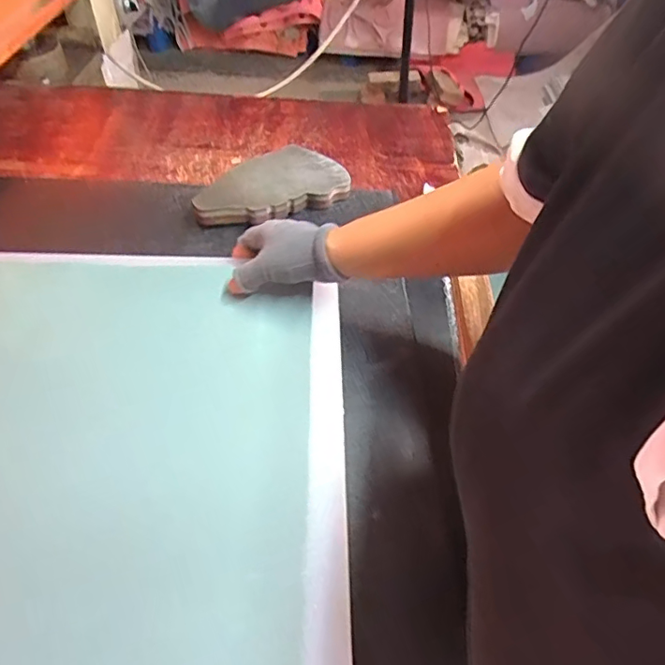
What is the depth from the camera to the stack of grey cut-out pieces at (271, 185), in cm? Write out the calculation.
Edge pixels: (192, 207), (347, 170)
Real size across the line of sight ≈ 19.7 cm
Size in pixels = √((347 - 192)² + (207 - 170)²) = 159 px
Focal length ≈ 550 px
Distance from the camera = focal length × real size / size in pixels = 550 × 19.7 / 159 = 68.1 cm
